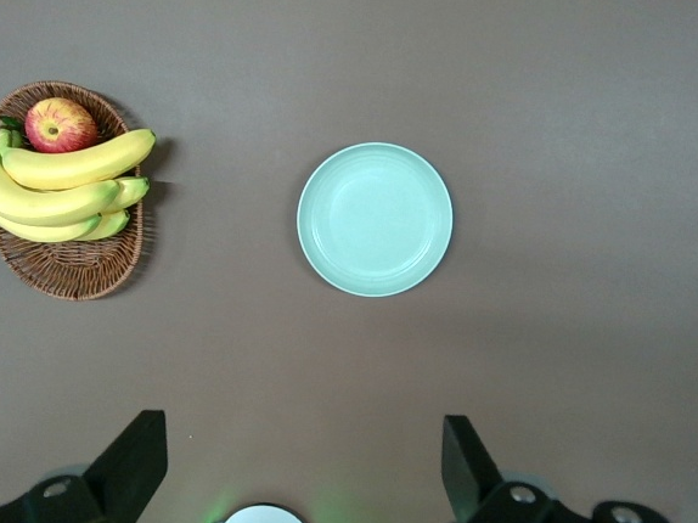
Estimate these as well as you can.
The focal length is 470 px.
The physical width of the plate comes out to 200 mm.
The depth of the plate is 626 mm.
